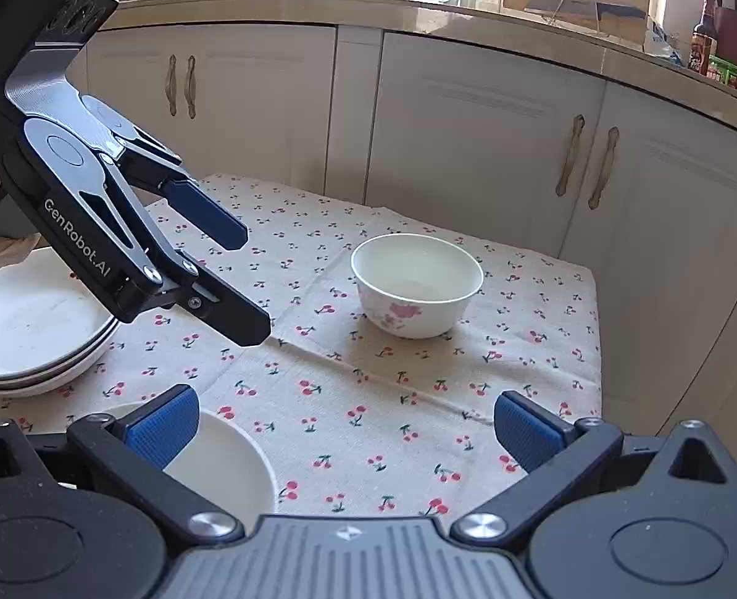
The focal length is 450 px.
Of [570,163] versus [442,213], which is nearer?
[570,163]

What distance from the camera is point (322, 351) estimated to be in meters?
0.363

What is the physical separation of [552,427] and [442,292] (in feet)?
1.066

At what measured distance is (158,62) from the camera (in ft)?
2.850

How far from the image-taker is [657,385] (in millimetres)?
812

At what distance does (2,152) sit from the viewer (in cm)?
12.3

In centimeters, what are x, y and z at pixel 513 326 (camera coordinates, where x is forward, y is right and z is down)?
(41.3, 13.5, 2.5)

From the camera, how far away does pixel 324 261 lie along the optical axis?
0.480 m

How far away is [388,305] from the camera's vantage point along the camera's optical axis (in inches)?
13.81

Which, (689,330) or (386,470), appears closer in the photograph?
(386,470)

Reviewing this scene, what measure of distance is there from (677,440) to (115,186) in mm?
183

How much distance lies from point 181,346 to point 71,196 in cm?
24.9

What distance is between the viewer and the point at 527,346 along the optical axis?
1.265ft

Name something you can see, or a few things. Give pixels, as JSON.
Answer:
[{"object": "plain white bowl", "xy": [224, 470]}]

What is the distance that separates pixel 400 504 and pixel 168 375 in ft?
0.627

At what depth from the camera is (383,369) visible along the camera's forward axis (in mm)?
349

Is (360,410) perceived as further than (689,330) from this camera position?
No

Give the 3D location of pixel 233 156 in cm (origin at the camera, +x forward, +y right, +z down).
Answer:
(92.7, -28.9, -30.7)
